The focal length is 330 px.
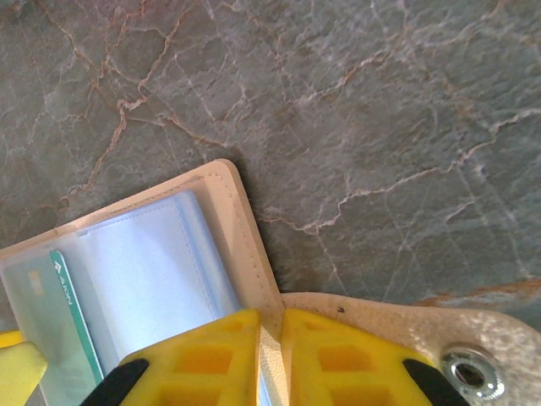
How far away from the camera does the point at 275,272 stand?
9.4 centimetres

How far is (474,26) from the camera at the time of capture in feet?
0.200

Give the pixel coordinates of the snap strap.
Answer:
(461,338)

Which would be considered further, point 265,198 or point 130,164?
point 130,164

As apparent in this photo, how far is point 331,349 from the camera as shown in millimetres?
71

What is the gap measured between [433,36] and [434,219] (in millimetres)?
37

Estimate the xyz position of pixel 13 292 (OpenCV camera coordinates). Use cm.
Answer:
(-14.3, 5.1, 18.0)

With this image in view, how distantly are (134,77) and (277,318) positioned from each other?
0.284ft

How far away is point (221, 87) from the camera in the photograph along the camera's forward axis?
90mm

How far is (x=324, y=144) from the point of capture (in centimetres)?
8.0

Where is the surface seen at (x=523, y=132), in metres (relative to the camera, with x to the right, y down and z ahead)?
(0.046, -0.013, 0.061)

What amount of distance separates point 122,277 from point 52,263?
0.051 m

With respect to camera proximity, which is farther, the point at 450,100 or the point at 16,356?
the point at 16,356

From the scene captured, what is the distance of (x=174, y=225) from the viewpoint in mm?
104

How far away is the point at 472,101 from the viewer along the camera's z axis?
0.063m

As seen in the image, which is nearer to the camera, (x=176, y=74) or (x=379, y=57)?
(x=379, y=57)

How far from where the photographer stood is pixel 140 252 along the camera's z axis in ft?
0.374
